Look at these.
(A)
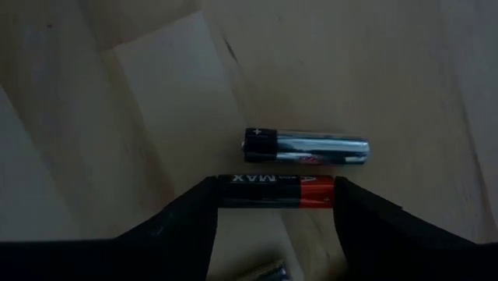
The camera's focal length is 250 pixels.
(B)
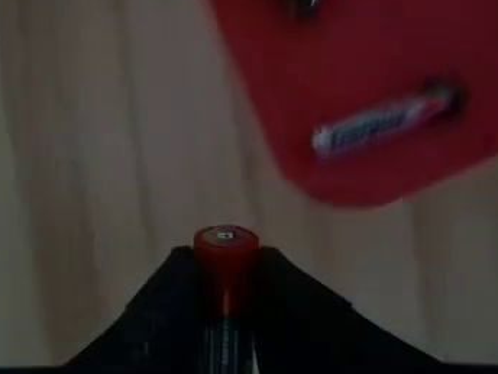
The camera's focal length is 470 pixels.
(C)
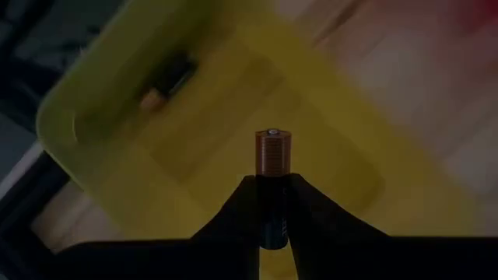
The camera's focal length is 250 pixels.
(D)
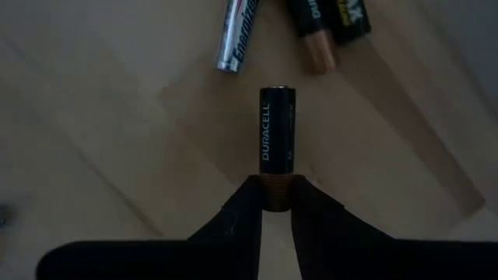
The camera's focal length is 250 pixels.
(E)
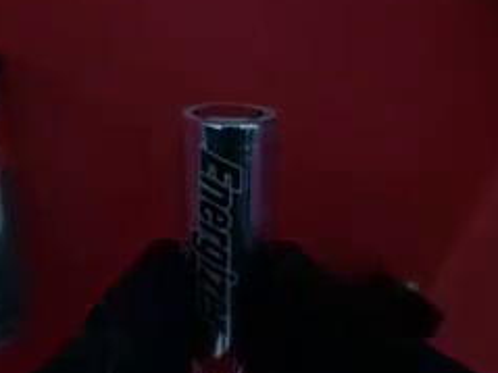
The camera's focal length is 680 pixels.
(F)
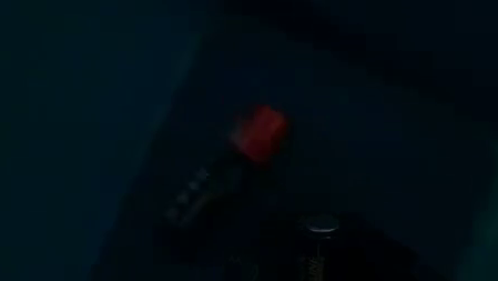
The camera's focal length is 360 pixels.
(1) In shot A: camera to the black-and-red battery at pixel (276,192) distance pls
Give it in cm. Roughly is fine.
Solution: Depth: 10 centimetres.
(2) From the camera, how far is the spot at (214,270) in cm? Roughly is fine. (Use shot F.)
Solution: Roughly 12 centimetres.
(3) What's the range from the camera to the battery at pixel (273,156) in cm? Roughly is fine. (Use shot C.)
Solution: Its depth is about 10 centimetres.
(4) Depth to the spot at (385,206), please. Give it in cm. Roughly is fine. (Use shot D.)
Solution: 13 centimetres from the camera.
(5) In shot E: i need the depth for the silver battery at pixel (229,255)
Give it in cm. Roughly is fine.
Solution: The camera is 10 centimetres from the silver battery at pixel (229,255).
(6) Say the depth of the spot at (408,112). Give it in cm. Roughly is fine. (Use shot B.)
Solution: 17 centimetres from the camera.
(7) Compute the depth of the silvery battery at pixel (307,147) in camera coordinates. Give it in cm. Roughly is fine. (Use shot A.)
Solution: Depth: 10 centimetres.
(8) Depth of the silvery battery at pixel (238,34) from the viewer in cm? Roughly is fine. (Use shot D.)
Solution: I'd say 11 centimetres.
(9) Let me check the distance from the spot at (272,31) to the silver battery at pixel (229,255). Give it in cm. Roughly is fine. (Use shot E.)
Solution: They're about 5 centimetres apart.
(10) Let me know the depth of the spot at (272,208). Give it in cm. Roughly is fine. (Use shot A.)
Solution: Approximately 10 centimetres.
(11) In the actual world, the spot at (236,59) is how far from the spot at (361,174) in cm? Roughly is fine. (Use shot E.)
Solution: Estimated: 3 centimetres.
